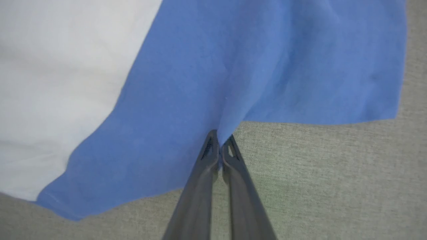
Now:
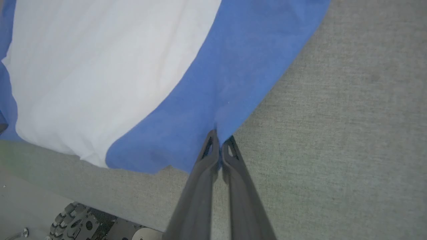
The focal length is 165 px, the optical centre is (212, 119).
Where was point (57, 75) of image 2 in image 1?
out of view
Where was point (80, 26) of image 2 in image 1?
out of view
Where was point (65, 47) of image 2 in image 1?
out of view
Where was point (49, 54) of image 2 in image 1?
out of view
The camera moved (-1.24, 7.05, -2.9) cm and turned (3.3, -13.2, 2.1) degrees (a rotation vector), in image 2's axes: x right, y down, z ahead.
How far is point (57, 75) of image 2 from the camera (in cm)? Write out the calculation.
Match in image 1: out of view, so can't triangulate
Estimated depth: about 18.1 cm
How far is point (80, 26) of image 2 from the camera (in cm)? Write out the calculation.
Match in image 1: out of view, so can't triangulate
Estimated depth: about 18.1 cm
